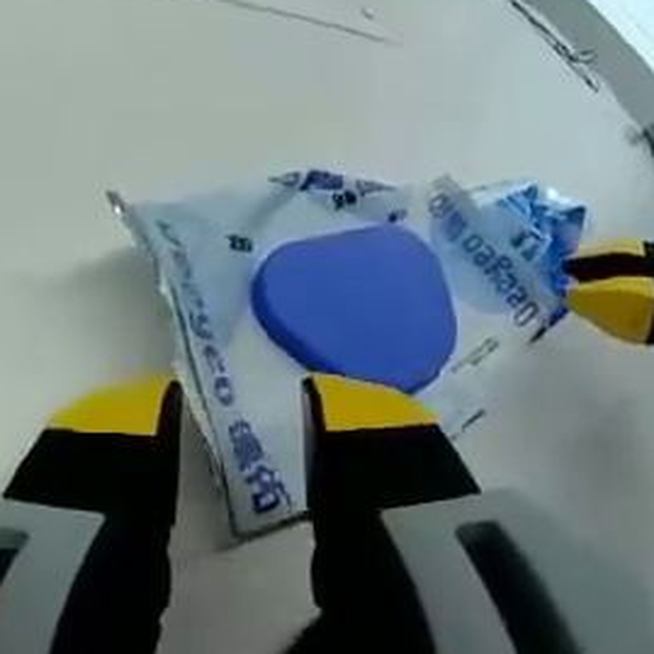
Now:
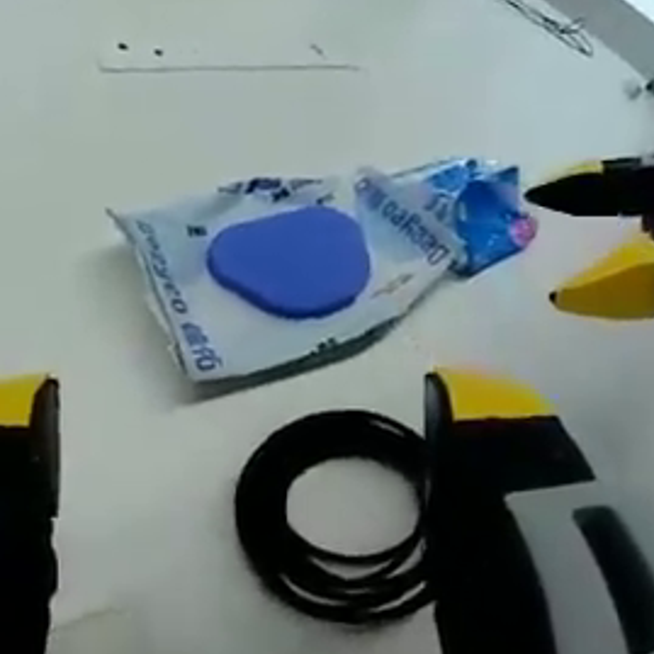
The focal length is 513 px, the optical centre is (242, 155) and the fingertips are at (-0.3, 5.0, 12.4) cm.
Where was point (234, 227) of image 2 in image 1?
[291, 246]
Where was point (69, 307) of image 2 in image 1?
[43, 354]
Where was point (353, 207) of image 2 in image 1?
[429, 233]
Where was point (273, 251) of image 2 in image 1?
[340, 290]
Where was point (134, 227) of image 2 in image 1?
[155, 230]
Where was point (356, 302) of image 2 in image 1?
[439, 378]
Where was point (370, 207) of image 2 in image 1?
[449, 237]
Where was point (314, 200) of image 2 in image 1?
[386, 215]
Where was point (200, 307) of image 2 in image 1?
[250, 390]
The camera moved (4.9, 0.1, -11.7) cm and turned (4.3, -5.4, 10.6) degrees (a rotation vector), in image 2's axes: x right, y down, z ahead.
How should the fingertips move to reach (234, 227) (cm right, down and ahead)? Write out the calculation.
In image 1: (291, 246)
Lens distortion: small
With the camera's turn undone = (291, 246) rotated by (-4.3, 5.4, -10.6) degrees = (361, 272)
Disparity in x = 361 - 234 = 127 px
Pixels from centre = 361 - 242 = 119 px
Depth = (focal length * move right - pixels from centre * move ahead) / disparity = (513 * 4.9 - 119 * (-11.7)) / 127 = (2513.7 - (-1392.3)) / 127 = 3906 / 127 = 30.8 cm
Right of the camera = (x - centre x) * depth / focal length = (234 - 242) * 30.8 / 513 = -0.5 cm
Down from the camera = (y - centre y) * depth / focal length = (227 - 155) * 30.8 / 513 = 4.3 cm
From the fingertips = (right, down, depth) - fingertips = (-0.5, 4.3, 30.8) - (-0.3, 5.0, 12.4) = (-0.2, -0.7, 18.4) cm
Between the fingers? no
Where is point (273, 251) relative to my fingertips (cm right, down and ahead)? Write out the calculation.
In image 1: (340, 290)
Lens distortion: small
With the camera's turn undone = (340, 290) rotated by (-4.3, 5.4, -10.6) degrees = (422, 310)
Disparity in x = 422 - 273 = 149 px
Pixels from centre = 422 - 242 = 180 px
Depth = (focal length * move right - pixels from centre * move ahead) / disparity = (513 * 4.9 - 180 * (-11.7)) / 149 = (2513.7 - (-2106)) / 149 = 4619.7 / 149 = 31.0 cm
Right of the camera = (x - centre x) * depth / focal length = (273 - 242) * 31.0 / 513 = 1.9 cm
Down from the camera = (y - centre y) * depth / focal length = (251 - 155) * 31.0 / 513 = 5.8 cm
From the fingertips = (right, down, depth) - fingertips = (1.9, 5.8, 31.0) - (-0.3, 5.0, 12.4) = (2.2, 0.8, 18.6) cm
Between the fingers? no
